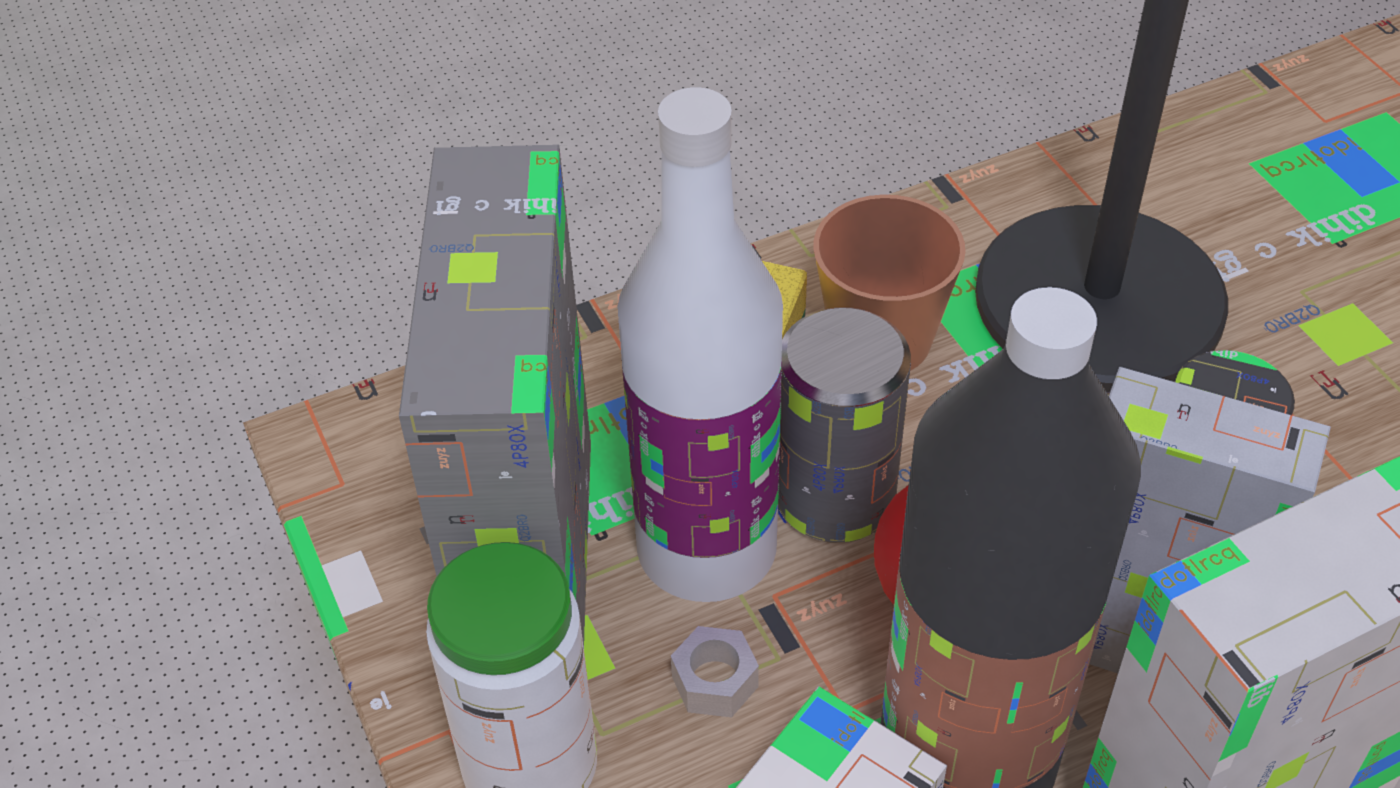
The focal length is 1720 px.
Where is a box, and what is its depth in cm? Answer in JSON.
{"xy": [498, 362], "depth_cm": 71.9}
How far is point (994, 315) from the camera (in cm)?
101.8
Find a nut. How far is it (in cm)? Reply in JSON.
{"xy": [712, 650], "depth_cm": 87.4}
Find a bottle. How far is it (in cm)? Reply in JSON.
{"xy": [702, 371], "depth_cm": 76.7}
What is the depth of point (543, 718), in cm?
75.4
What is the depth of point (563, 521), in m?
0.783
